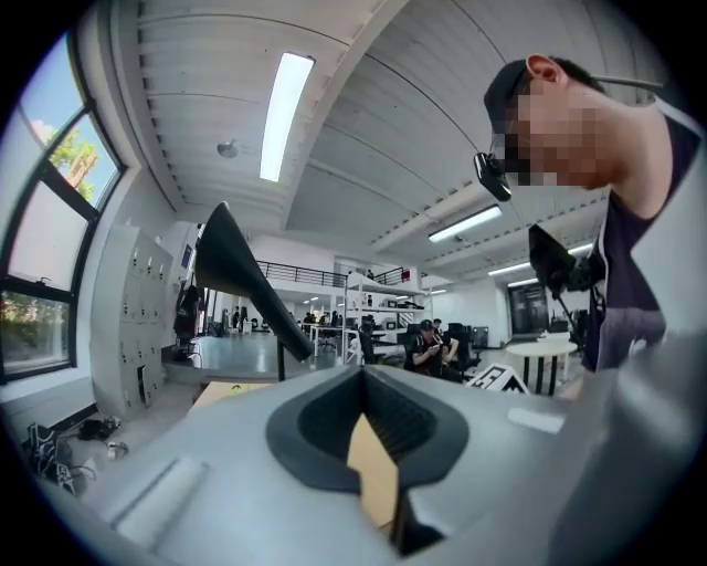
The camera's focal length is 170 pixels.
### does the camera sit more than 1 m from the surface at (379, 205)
yes

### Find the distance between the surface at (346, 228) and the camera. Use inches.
116.5 in

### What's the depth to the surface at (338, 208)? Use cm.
239.6 cm

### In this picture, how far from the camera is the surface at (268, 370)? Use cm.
254.0 cm

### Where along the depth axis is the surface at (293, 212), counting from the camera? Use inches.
97.0 in

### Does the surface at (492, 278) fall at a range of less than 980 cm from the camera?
yes

